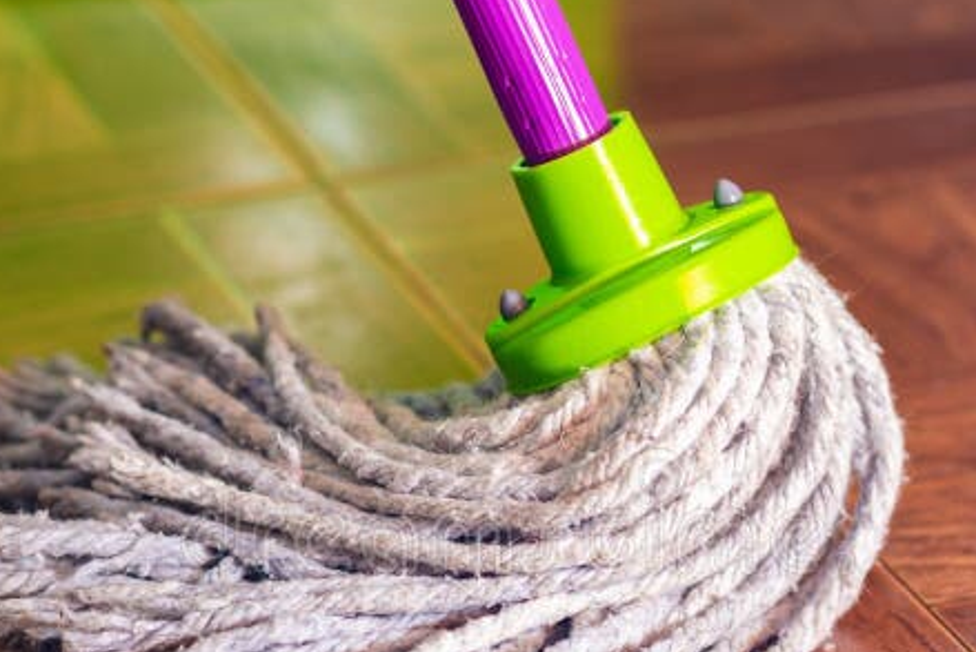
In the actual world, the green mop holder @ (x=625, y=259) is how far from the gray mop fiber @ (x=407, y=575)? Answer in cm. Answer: 10.4 cm
